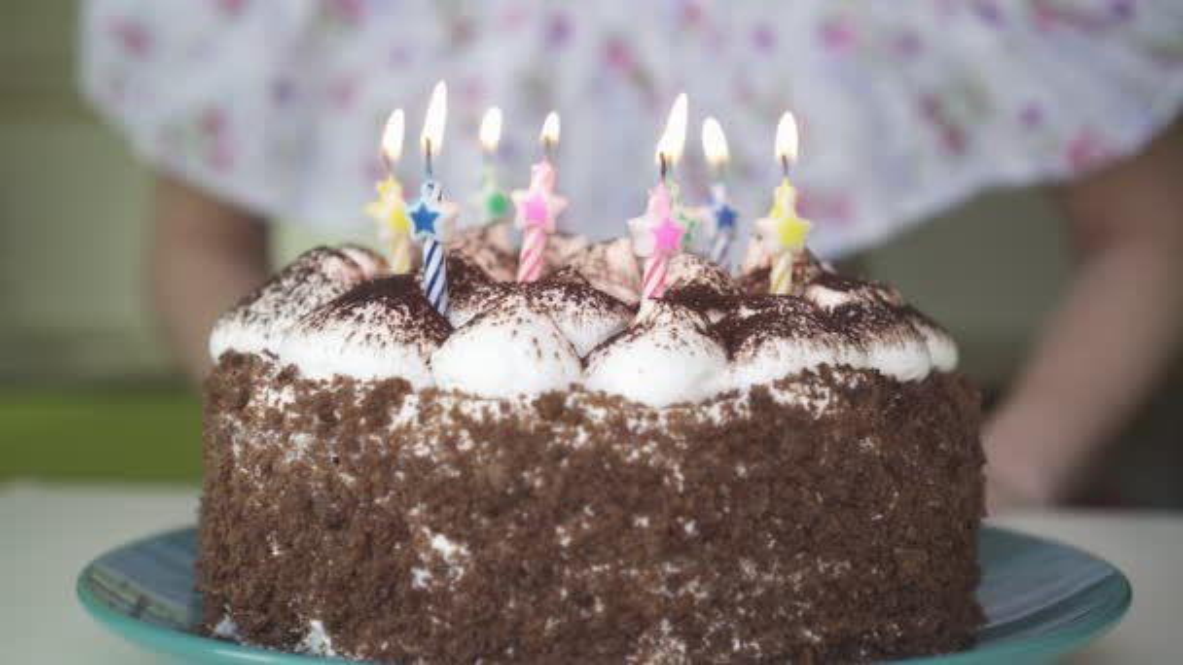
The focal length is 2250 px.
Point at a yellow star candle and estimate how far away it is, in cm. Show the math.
Pixel: (783, 214)
Edges: (781, 294), (787, 111)
Size in pixels = √((787 - 781)² + (294 - 111)²) = 183 px
True size ≈ 5.2 cm
Distance from the camera = focal length × true size / size in pixels = 2250 × 5.2 / 183 = 63.9 cm
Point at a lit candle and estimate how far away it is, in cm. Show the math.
Pixel: (432, 205)
Edges: (432, 306), (438, 82)
Size in pixels = √((438 - 432)² + (306 - 82)²) = 224 px
True size ≈ 6.0 cm
Distance from the camera = focal length × true size / size in pixels = 2250 × 6.0 / 224 = 60.3 cm
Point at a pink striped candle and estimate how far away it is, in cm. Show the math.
Pixel: (537, 207)
Edges: (528, 280), (551, 113)
Size in pixels = √((551 - 528)² + (280 - 113)²) = 169 px
True size ≈ 4.8 cm
Distance from the camera = focal length × true size / size in pixels = 2250 × 4.8 / 169 = 63.9 cm
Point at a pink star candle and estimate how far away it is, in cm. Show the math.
Pixel: (662, 210)
Edges: (646, 302), (681, 94)
Size in pixels = √((681 - 646)² + (302 - 94)²) = 211 px
True size ≈ 5.8 cm
Distance from the camera = focal length × true size / size in pixels = 2250 × 5.8 / 211 = 61.8 cm
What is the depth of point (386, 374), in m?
0.58
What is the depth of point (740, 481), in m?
0.57
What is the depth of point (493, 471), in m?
0.56
